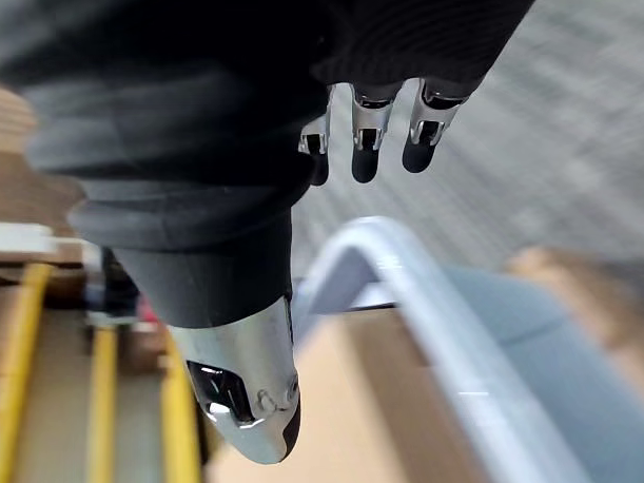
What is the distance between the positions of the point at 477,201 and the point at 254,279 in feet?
2.350

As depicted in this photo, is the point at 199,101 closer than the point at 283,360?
Yes

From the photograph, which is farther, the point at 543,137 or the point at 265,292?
the point at 543,137

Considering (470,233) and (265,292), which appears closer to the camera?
(265,292)

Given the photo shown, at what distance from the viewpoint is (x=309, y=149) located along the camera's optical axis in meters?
0.130

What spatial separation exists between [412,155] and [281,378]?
0.136 meters

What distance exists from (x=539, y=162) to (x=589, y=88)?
0.441 feet

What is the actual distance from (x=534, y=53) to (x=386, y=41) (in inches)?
29.41

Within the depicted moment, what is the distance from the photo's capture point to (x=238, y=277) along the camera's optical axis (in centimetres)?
6.5

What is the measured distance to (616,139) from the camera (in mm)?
521

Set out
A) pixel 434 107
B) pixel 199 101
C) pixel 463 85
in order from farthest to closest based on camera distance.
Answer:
pixel 434 107 → pixel 463 85 → pixel 199 101

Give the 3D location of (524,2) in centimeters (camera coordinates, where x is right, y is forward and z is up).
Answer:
(4.3, 7.1, 5.1)

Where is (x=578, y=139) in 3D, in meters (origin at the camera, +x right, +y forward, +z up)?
(0.437, 0.561, 0.173)

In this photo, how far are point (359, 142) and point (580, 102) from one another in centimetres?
60.3

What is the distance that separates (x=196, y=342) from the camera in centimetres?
7.0

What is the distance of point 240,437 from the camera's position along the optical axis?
0.283ft

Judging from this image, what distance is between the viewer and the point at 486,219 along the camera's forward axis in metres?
0.675

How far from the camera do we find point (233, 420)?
8.2cm

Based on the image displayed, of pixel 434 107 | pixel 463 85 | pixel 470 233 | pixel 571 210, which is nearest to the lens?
pixel 463 85

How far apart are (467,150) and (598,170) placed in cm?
24.0

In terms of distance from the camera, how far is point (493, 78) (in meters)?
0.682

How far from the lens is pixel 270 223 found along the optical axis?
0.065m

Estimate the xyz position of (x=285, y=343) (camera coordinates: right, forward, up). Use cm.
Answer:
(-1.0, 8.5, -2.7)
